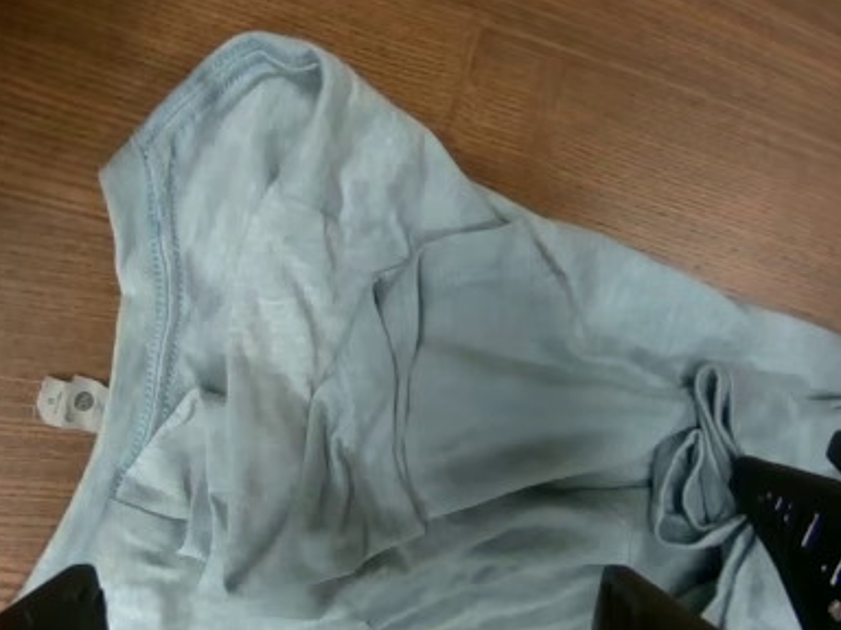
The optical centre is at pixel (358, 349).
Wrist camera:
**Question:** What is the position of the small white tag expressed in the camera frame? Axes: x right, y down, z forward. Answer in cm.
**Answer:** [-9.5, 1.8, 23.6]

